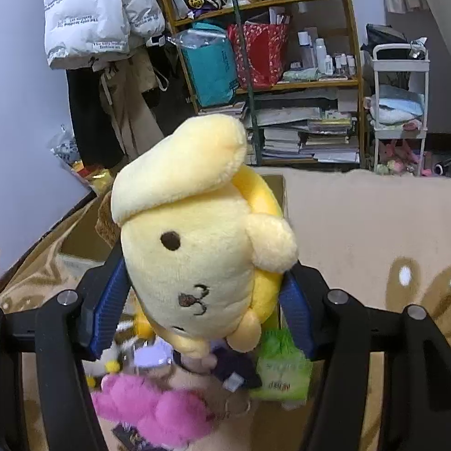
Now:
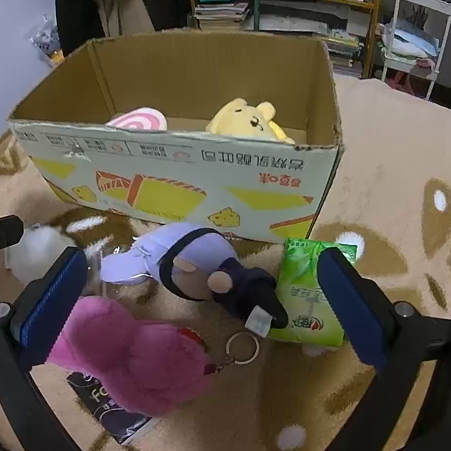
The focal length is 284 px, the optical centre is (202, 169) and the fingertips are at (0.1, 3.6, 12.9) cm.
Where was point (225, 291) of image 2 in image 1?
[214, 366]
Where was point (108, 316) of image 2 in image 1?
[141, 386]
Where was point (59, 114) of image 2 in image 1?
[95, 252]
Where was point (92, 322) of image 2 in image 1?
[130, 389]
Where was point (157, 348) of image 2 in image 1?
[174, 403]
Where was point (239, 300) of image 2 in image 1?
[223, 371]
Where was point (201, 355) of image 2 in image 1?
[203, 407]
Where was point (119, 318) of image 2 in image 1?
[148, 387]
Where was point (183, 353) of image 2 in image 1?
[191, 406]
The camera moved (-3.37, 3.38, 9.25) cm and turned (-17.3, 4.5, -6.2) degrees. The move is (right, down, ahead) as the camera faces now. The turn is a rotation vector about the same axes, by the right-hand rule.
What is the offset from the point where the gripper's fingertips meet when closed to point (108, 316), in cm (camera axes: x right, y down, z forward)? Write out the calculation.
Match in image 1: (141, 386)
Lens distortion: too large to triangulate
Depth by eye ≈ 14.7 cm
Right of the camera ≈ -5.6 cm
Down from the camera ≈ 8.8 cm
Offset = (right, down, depth) - fingertips = (-5.6, 8.8, 14.7) - (0.1, 3.6, 12.9) = (-5.7, 5.2, 1.8) cm
Between the fingers? no
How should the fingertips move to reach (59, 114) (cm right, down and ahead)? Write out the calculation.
Match in image 1: (95, 252)
Lens distortion: too large to triangulate
Depth by eye ≈ 25.7 cm
Right of the camera ≈ -14.4 cm
Down from the camera ≈ -5.6 cm
Offset = (right, down, depth) - fingertips = (-14.4, -5.6, 25.7) - (0.1, 3.6, 12.9) = (-14.5, -9.2, 12.8) cm
Between the fingers? no
